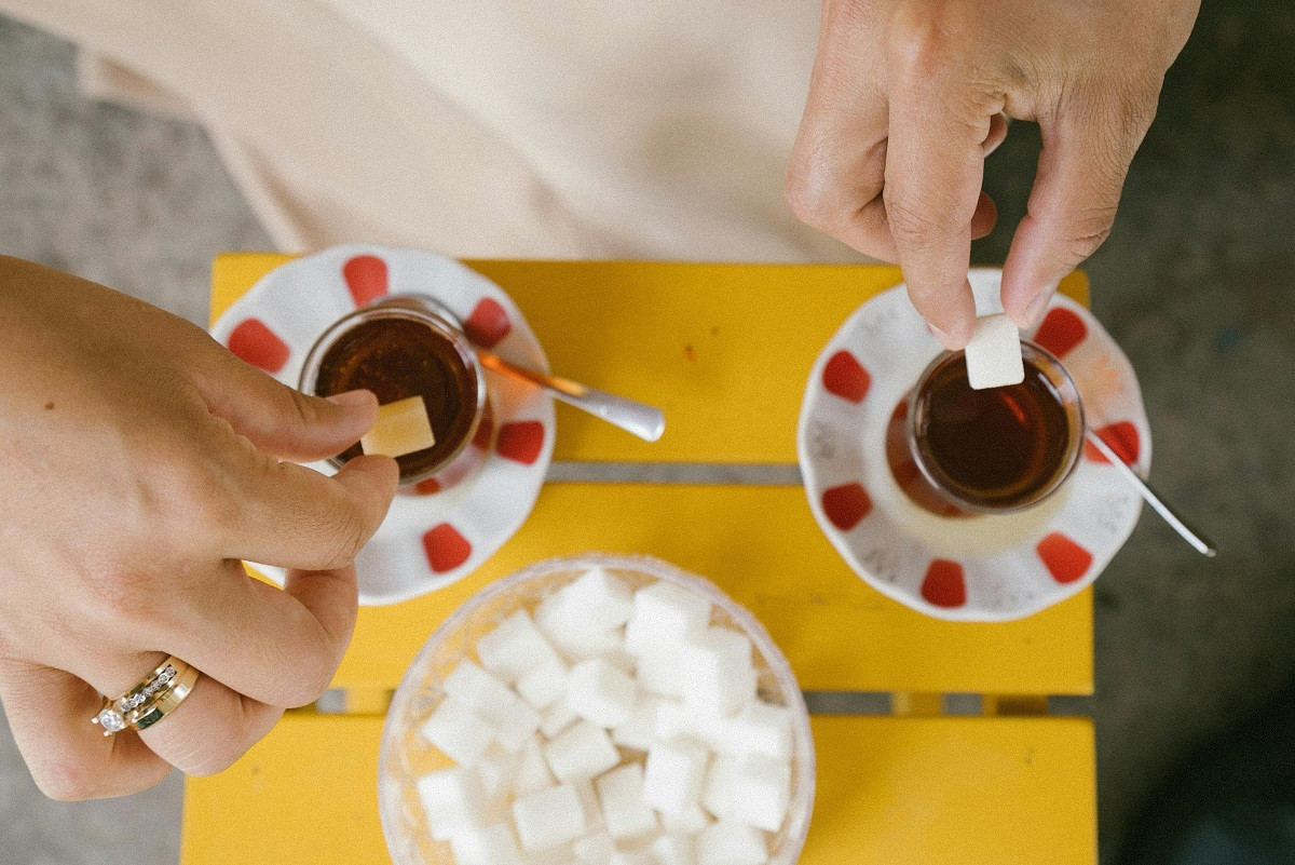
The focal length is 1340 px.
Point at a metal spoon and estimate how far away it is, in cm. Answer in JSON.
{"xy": [587, 399], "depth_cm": 39.9}
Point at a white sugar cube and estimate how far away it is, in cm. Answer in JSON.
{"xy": [718, 671], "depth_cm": 37.6}
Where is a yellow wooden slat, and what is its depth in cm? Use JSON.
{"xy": [678, 345], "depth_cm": 42.5}
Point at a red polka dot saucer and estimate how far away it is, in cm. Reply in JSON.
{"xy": [499, 446], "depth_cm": 39.9}
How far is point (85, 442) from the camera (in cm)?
29.3
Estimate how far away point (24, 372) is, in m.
0.29
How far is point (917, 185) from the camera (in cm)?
31.8
